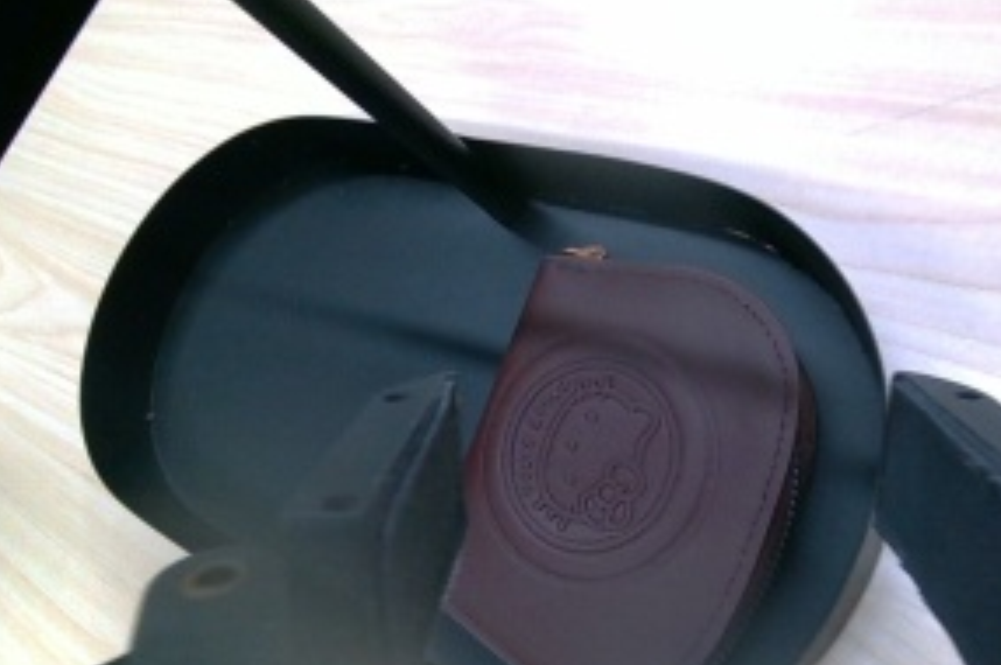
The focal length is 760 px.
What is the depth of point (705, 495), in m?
0.17
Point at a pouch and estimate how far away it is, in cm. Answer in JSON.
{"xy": [635, 488], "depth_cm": 18.1}
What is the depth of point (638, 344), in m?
0.19
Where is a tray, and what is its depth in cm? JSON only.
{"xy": [194, 313], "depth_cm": 31.4}
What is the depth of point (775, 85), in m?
0.24
